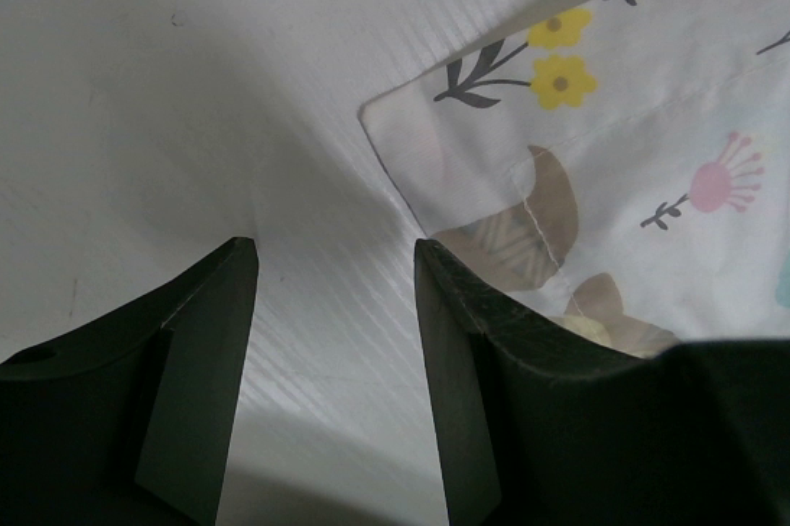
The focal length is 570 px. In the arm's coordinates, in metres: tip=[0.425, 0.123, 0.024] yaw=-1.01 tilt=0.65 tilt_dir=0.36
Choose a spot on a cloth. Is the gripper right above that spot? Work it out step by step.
Cloth: at (611, 161)
Spot straight below the gripper: (328, 238)
Gap right in the image ≈ 0.082 m
Gap up in the image ≈ 0.019 m
Image right, in the arm's axes = (cos(yaw), sin(yaw)) = (cos(-1.01), sin(-1.01)) = (0.532, -0.847)
Image up, in the arm's axes = (-sin(yaw), cos(yaw)) = (0.847, 0.532)
Move = gap right × image right + gap up × image up = 0.082 × (0.532, -0.847) + 0.019 × (0.847, 0.532) = (0.060, -0.059) m
New position = tip + move = (0.425, 0.123) + (0.060, -0.059) = (0.485, 0.064) m
Distance to move = √(0.060² + (-0.059)²) = 0.084 m
Lined up (within 0.02 m)? 0.084 ≥ 0.02, so no
